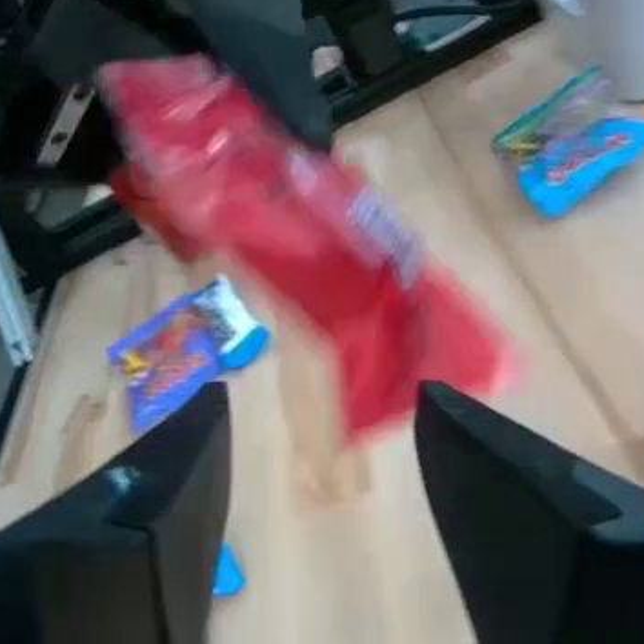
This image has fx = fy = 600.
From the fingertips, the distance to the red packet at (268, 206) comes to 4.9 cm.
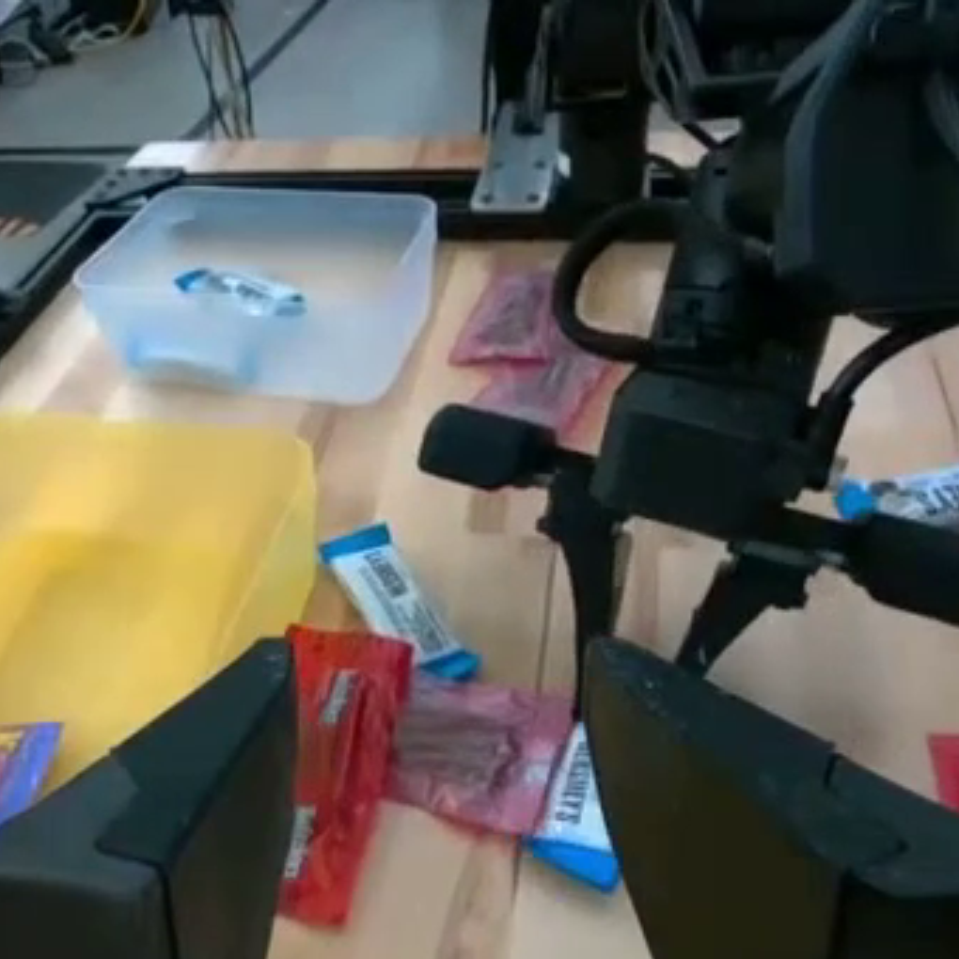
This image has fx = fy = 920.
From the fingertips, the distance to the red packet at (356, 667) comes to 24.7 cm.
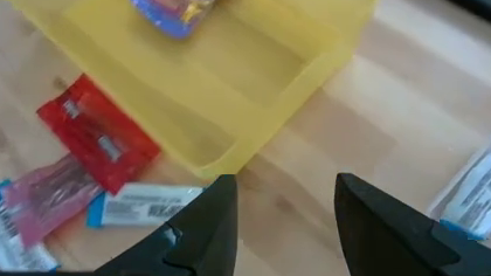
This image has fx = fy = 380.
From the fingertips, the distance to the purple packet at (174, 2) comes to 27.3 cm.
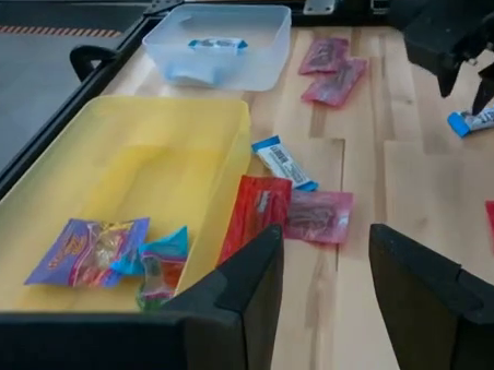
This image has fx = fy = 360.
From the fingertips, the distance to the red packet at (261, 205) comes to 23.1 cm.
